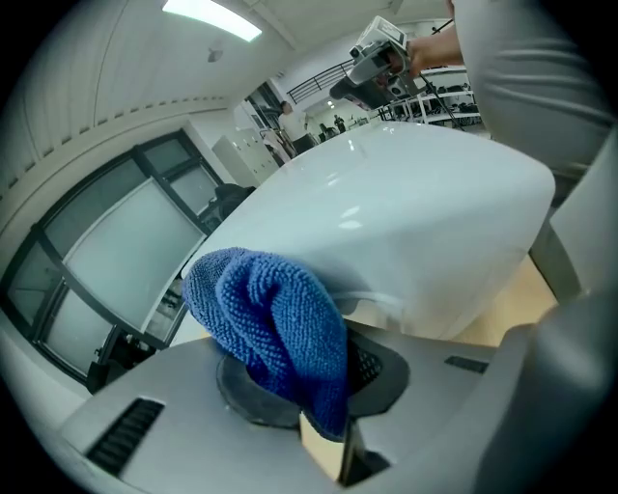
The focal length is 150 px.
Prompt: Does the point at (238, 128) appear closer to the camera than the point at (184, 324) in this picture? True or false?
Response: false

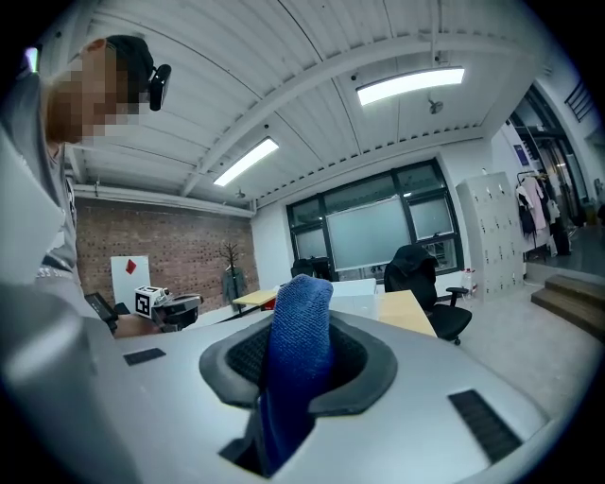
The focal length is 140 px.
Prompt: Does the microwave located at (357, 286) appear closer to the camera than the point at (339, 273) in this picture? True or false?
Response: true

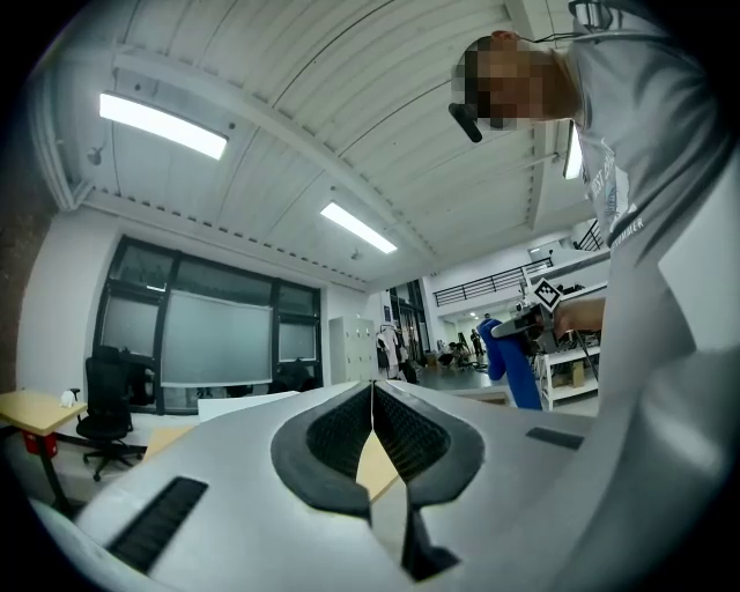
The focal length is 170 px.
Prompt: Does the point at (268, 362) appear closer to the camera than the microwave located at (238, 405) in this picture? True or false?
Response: false

